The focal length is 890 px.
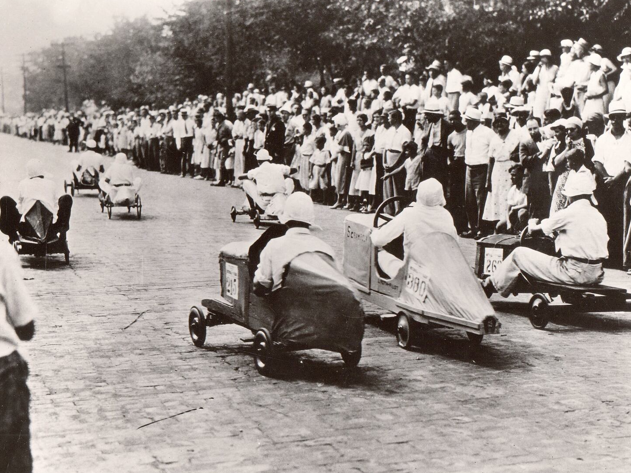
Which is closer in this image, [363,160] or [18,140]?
[363,160]

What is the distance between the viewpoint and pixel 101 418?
19.4 ft

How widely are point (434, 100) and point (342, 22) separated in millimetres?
12495

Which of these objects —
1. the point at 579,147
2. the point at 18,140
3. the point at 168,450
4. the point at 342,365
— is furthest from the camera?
the point at 18,140

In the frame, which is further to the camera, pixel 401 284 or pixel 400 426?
pixel 401 284

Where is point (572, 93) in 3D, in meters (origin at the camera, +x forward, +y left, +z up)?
(16.28, -4.74, 2.64)

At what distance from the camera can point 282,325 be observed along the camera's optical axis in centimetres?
692

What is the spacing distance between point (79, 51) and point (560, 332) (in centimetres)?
2211

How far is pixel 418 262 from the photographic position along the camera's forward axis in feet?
26.5

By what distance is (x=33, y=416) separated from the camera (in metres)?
5.90

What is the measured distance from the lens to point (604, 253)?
9.00m

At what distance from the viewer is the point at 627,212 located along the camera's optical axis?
1252 cm

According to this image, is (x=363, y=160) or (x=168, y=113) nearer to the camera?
(x=363, y=160)

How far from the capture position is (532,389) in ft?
21.9

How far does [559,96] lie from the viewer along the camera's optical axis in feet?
54.4

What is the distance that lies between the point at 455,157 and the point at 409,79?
19.4ft

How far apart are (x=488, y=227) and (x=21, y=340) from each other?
12.3 meters

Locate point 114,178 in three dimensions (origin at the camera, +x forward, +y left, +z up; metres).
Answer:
(17.64, 4.00, 1.14)

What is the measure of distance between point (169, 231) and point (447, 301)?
29.4 feet

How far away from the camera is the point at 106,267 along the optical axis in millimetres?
12138

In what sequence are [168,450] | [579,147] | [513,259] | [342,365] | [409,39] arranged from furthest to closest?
[409,39]
[579,147]
[513,259]
[342,365]
[168,450]

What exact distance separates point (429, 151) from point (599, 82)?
331cm

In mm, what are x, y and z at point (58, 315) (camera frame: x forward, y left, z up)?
(9134, 2640, -808)
